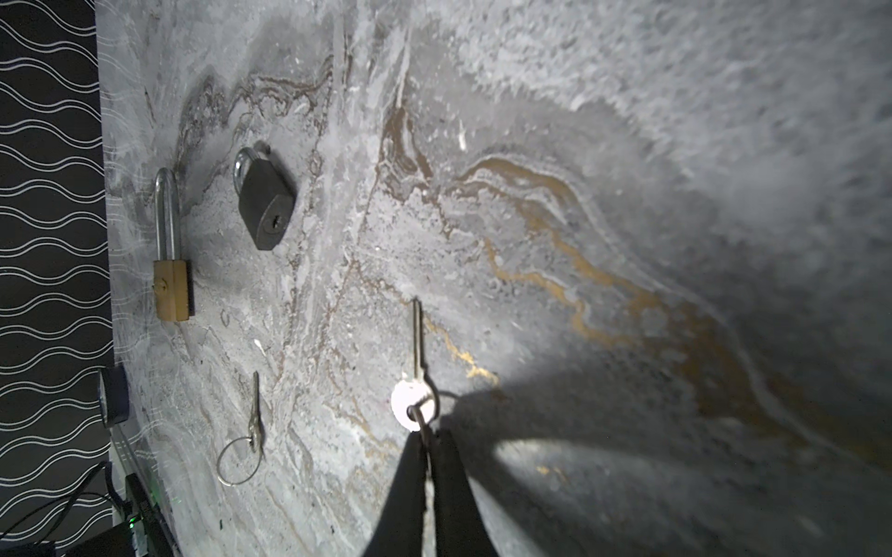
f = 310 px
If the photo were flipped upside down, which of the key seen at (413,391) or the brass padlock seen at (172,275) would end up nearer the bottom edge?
The brass padlock.

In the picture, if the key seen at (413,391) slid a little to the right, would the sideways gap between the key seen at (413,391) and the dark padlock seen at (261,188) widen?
Yes.

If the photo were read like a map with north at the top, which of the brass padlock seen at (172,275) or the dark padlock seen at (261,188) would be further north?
The dark padlock.

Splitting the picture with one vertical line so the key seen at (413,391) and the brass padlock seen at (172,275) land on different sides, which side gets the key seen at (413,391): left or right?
Right.

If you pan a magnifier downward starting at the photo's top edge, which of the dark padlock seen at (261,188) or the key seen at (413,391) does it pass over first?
The dark padlock.

